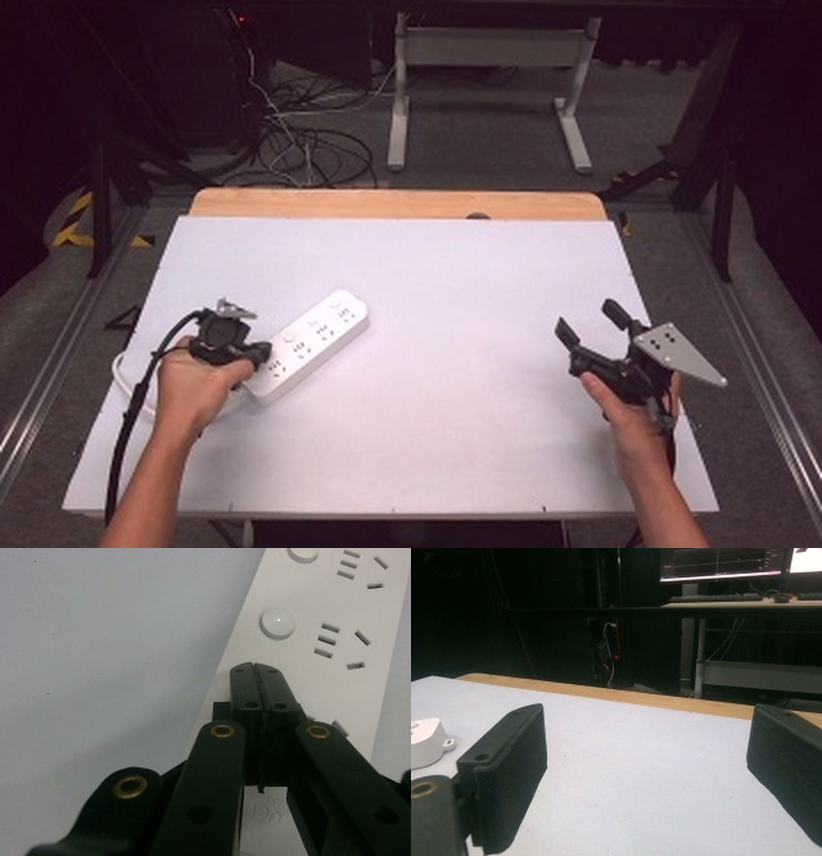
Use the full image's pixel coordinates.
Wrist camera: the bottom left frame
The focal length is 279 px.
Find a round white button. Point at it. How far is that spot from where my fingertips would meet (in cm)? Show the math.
Where the fingertips would meet: pixel (257, 717), depth ≈ 11.2 cm
Round white button: pixel (276, 620), depth ≈ 11.6 cm
Ahead = object depth - fingertip depth = 11.6 - 11.2 = 0.4 cm
Right of the fingertips ≈ 0.8 cm
Down from the fingertips ≈ -4.1 cm
Total distance = √(ahead² + right² + down²) = √(0.4² + 0.8² + (-4.1)²) = 4.2 cm
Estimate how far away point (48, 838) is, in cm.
11.8
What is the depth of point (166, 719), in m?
0.136
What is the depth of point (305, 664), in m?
0.114
